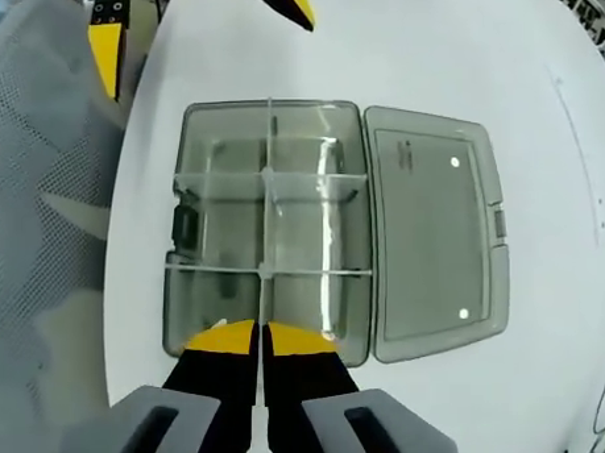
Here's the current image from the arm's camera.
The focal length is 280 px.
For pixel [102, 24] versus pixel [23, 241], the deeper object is pixel [23, 241].
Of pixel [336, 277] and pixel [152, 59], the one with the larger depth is pixel [152, 59].
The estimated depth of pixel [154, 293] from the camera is 18.3 cm.
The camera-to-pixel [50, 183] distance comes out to 17.4 cm.
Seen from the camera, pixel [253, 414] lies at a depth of 17.1 cm.
